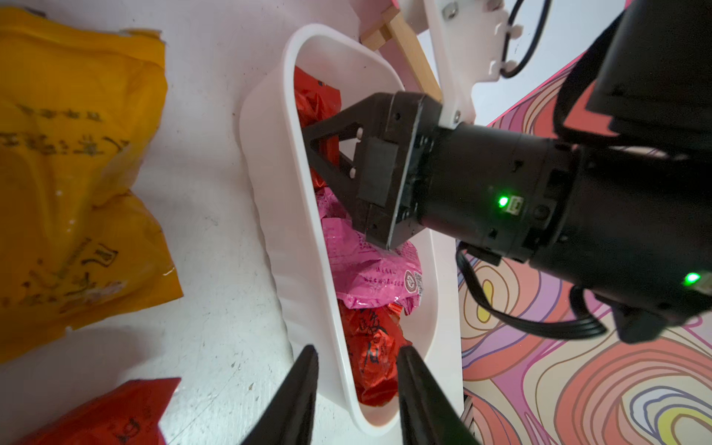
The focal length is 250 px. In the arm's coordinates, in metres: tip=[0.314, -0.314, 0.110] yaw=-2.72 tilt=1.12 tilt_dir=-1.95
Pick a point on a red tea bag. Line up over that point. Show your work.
Red tea bag: pixel (374, 346)
Going straight down, the gripper lands at: (225, 330)
Error right in the image ≈ 0.060 m
Error up in the image ≈ -0.011 m
Image right, in the arm's axes = (cos(yaw), sin(yaw)) = (cos(-2.72), sin(-2.72)) = (-0.912, -0.409)
Image up, in the arm's axes = (-sin(yaw), cos(yaw)) = (0.409, -0.912)
Move = error right * image right + error up * image up = 0.060 * (-0.912, -0.409) + (-0.011) * (0.409, -0.912) = (-0.059, -0.015) m
Goal = tip + move = (0.314, -0.314) + (-0.059, -0.015) = (0.255, -0.329) m
Distance to move = sqrt((-0.059)^2 + (-0.015)^2) = 0.061 m
Already lined up (within 0.02 m)? 0.061 >= 0.02, so no
